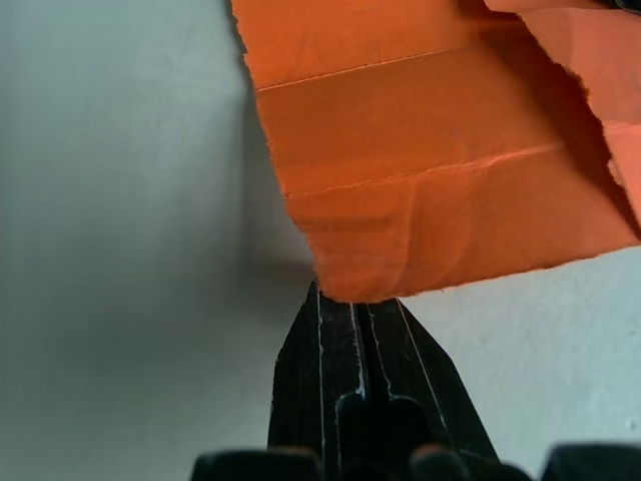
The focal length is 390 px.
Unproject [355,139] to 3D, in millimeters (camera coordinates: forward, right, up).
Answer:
(108, 9, 27)

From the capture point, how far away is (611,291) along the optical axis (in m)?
0.110

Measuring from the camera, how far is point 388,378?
0.200ft

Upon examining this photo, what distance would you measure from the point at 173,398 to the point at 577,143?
0.124 meters

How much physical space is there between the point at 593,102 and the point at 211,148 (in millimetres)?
102

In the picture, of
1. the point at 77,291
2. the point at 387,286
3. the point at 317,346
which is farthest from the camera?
the point at 77,291

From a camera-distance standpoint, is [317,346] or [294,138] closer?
[317,346]

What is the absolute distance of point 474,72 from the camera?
0.113 metres

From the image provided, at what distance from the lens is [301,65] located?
0.118 meters

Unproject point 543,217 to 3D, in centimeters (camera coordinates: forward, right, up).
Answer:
(9.4, 5.4, 0.5)

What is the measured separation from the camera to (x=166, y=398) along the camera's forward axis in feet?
0.337

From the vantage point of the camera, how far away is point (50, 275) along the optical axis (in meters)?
0.108

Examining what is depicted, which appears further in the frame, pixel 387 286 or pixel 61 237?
pixel 61 237

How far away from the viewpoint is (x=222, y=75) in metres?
0.121

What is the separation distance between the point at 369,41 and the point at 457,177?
5.3 cm

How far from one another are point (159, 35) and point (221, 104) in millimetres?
31

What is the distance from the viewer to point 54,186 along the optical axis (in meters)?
0.113

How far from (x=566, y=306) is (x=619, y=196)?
0.110 ft

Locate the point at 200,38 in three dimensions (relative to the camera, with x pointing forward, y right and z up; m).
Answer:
(0.123, -0.038, 0.063)

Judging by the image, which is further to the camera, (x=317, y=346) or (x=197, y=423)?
(x=197, y=423)

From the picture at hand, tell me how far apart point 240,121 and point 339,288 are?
0.212ft

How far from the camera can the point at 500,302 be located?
0.108m

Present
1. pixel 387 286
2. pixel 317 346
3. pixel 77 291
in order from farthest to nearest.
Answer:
pixel 77 291, pixel 387 286, pixel 317 346
